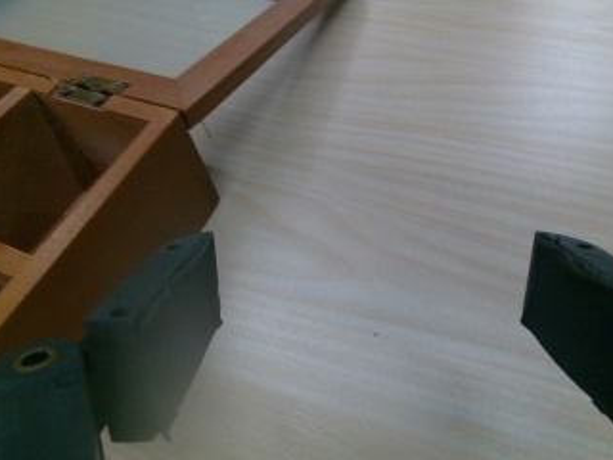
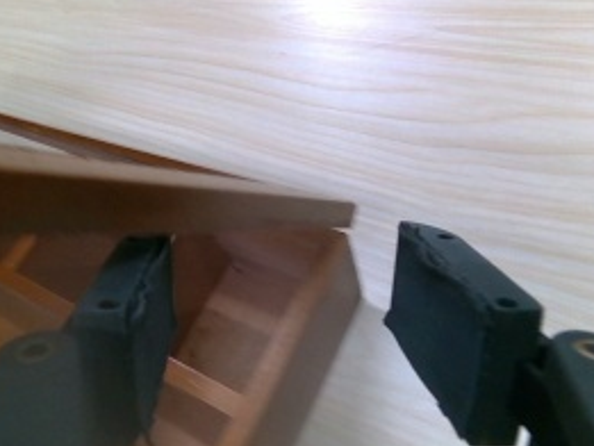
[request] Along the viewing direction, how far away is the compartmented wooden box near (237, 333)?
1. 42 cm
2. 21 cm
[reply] 2. 21 cm
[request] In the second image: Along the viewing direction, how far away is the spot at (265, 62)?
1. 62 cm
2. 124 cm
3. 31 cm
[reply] 3. 31 cm
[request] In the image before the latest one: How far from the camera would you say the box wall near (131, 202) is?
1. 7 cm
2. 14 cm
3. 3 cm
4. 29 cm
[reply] 2. 14 cm
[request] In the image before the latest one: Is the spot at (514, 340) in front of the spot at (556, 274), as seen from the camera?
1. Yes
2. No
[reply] 2. No
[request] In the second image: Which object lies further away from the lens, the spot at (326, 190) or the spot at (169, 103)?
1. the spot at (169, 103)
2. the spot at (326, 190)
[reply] 1. the spot at (169, 103)
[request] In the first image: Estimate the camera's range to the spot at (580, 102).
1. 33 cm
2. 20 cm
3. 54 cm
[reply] 2. 20 cm
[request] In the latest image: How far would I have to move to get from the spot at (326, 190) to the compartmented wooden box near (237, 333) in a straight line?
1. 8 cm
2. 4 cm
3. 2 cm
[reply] 1. 8 cm
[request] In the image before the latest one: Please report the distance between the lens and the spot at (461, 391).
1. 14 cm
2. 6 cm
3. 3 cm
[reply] 1. 14 cm
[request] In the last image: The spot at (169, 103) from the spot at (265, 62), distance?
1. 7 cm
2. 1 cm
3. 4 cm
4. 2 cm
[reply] 1. 7 cm
